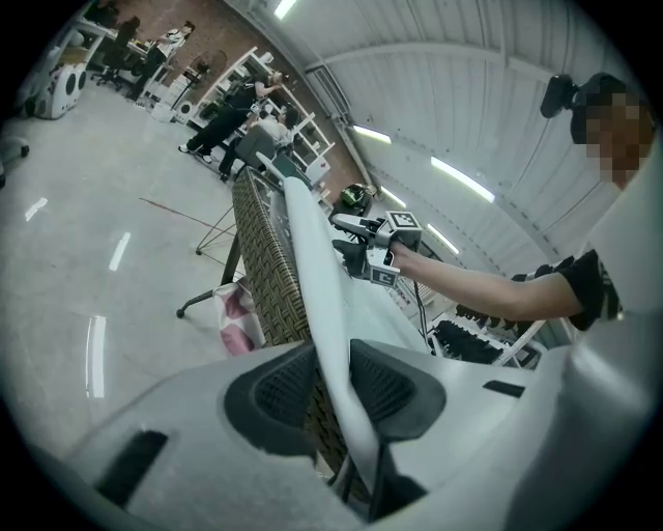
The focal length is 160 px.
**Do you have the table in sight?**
yes

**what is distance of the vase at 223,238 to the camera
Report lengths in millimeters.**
I can't spot any vase.

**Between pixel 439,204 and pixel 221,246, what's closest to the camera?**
pixel 221,246

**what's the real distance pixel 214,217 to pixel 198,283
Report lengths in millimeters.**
719 mm

